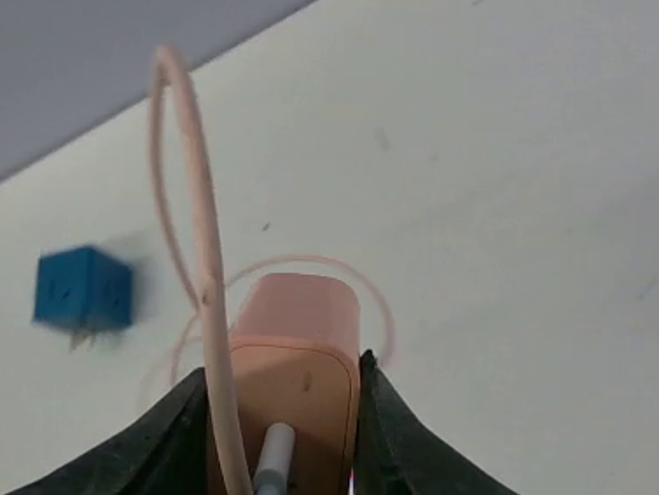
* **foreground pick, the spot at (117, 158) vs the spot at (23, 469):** spot at (23, 469)
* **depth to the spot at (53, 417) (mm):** 587
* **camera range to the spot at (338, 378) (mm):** 123
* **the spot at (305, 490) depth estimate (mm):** 126
